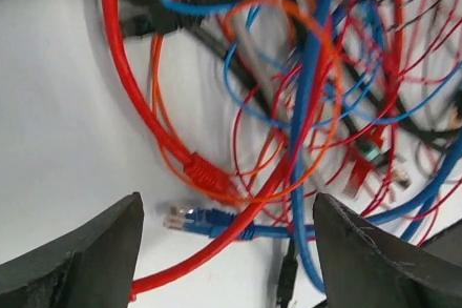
If I exchange the positions of the small black plug at pixel (287, 278) and the blue plug at pixel (196, 220), which way does the blue plug at pixel (196, 220) travel in this photo, right or left?
[a] left
[b] right
[b]
Looking at the front of a transparency of this image, is the small black plug at pixel (287, 278) on the left or right of the blue plug at pixel (196, 220)?
[a] right
[b] left
[a]
If the photo is revealed on screen with an upward wipe, which of the small black plug at pixel (287, 278) or the blue plug at pixel (196, 220) shows up first?
[a] the blue plug
[b] the small black plug
[b]
